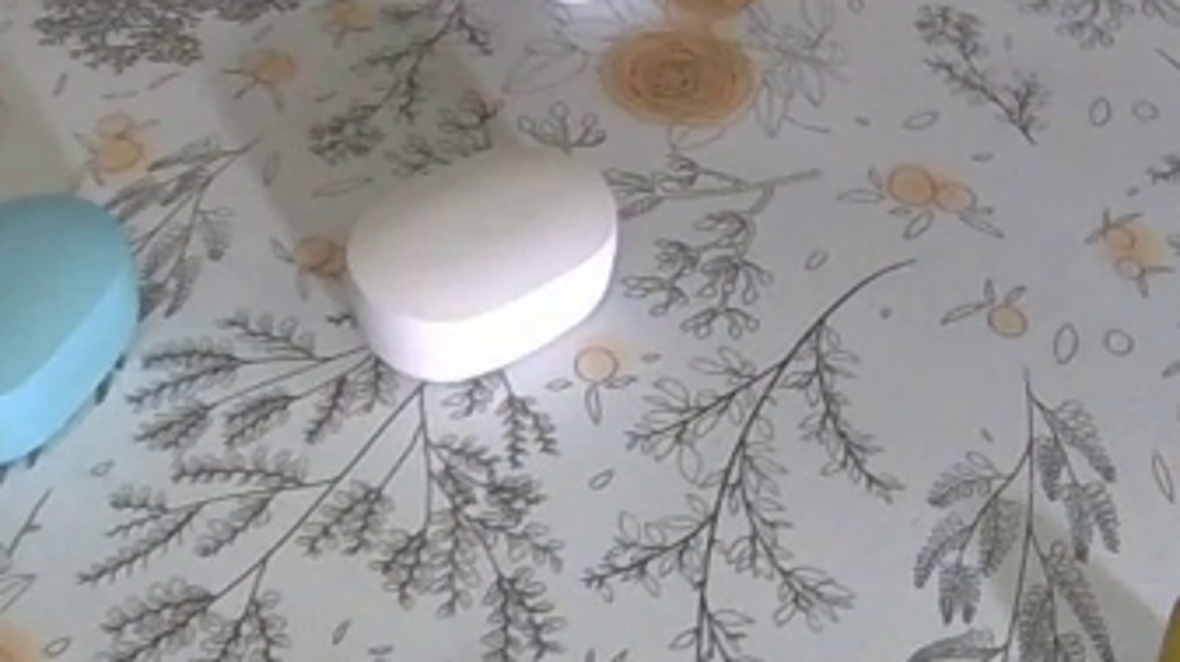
Q: Can you estimate how wide the white charging case near (x=484, y=257) actually is, in cm?
A: 6 centimetres
Q: What's the range from the camera to the pale blue case near (x=1, y=338), in cm?
A: 26 centimetres
